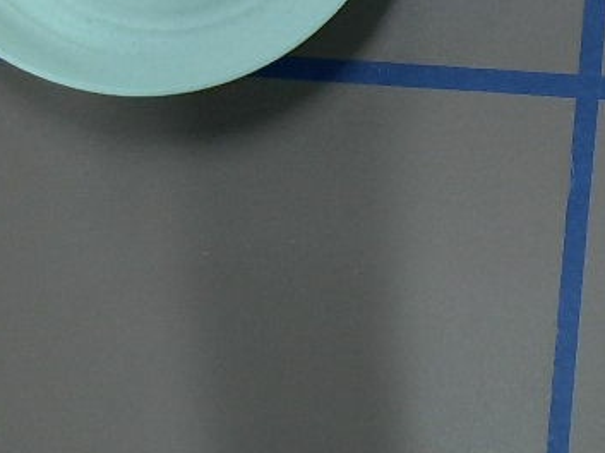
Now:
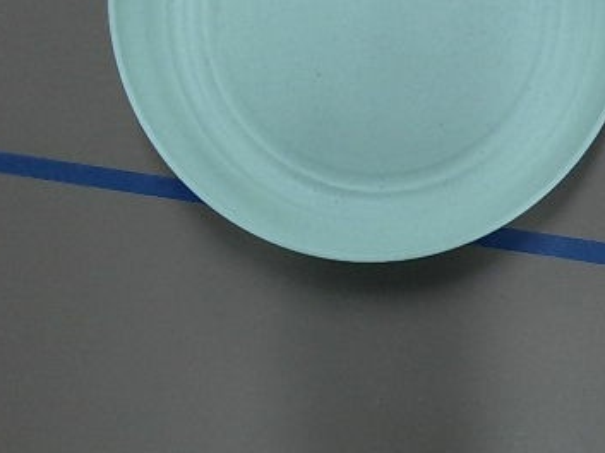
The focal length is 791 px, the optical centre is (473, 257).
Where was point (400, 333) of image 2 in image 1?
[222, 179]
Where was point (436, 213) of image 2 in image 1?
[237, 43]
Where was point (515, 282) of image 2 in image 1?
[334, 114]
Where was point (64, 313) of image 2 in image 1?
out of view
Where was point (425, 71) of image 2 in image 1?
out of view
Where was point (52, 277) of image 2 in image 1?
out of view
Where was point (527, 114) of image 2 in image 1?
out of view
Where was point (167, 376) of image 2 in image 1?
out of view
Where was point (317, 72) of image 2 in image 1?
out of view
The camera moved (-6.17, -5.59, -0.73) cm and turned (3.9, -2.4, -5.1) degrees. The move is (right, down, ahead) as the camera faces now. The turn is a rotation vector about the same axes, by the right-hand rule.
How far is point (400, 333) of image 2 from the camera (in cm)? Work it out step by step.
In image 1: (222, 179)
Lens distortion: small
Corrected for the turn = (222, 179) rotated by (-3.9, 2.4, 5.1) degrees = (265, 214)
Disparity in x = 265 − 400 = -135 px
Pixels from centre = 265 − 473 = -208 px
Depth = (focal length × move right − pixels from centre × move ahead) / disparity = (791 × (-6.17) − (-208) × (-0.73)) / (-135) = (-4880.47 − 151.84) / (-135) = -5032.31 / (-135) = 37.3 cm
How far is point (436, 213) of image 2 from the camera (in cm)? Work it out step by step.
In image 1: (237, 43)
Lens distortion: small
Corrected for the turn = (237, 43) rotated by (-3.9, 2.4, 5.1) degrees = (293, 84)
Disparity in x = 293 − 436 = -143 px
Pixels from centre = 293 − 473 = -180 px
Depth = (focal length × move right − pixels from centre × move ahead) / disparity = (791 × (-6.17) − (-180) × (-0.73)) / (-143) = (-4880.47 − 131.4) / (-143) = -5011.87 / (-143) = 35.0 cm
